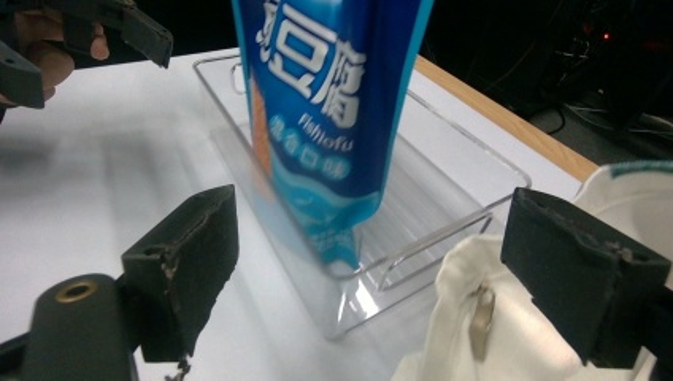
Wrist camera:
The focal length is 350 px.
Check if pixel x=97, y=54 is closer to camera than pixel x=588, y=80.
yes
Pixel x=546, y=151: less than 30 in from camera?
yes
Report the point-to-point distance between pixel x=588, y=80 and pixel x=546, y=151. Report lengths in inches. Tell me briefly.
Pixel x=588, y=80 and pixel x=546, y=151 are 67.8 in apart.
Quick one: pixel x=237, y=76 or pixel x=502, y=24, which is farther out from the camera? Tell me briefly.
Between pixel x=237, y=76 and pixel x=502, y=24, the one that lies farther from the camera is pixel x=502, y=24.
